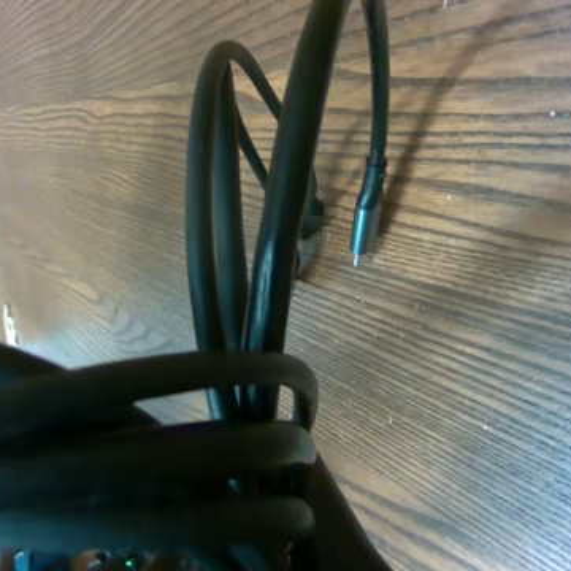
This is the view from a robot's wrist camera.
Does the hand's line of travel pass the small plug at a distance of 23 mm or less? Write 1 for yes and 0 for no.

0

how far forward must the claw go to be level with the small plug

105 mm from the fingertips.

